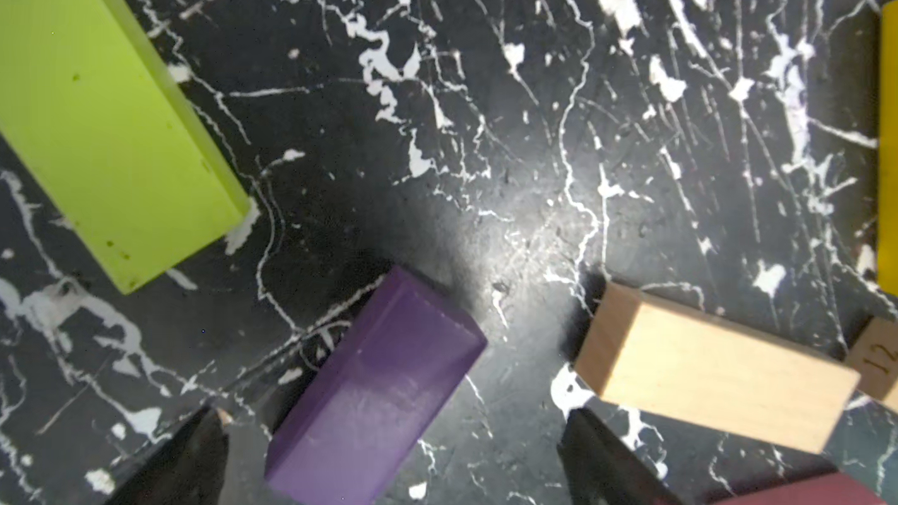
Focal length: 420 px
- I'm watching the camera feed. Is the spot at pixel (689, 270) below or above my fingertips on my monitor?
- In the camera image, the spot at pixel (689, 270) is above the fingertips.
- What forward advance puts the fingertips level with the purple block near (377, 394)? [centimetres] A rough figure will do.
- The axial distance from the jaws to the purple block near (377, 394) is 1 cm.
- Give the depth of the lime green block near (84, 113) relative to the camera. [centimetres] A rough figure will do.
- Measured from the camera, the lime green block near (84, 113) is 8 cm away.
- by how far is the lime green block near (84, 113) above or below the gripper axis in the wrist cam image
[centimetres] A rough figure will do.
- The TCP, moving up or down in the tool frame to center on the lime green block near (84, 113), needs to go 6 cm up.
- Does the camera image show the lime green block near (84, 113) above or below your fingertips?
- In the camera image, the lime green block near (84, 113) is above the fingertips.
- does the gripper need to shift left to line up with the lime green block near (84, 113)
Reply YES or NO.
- YES
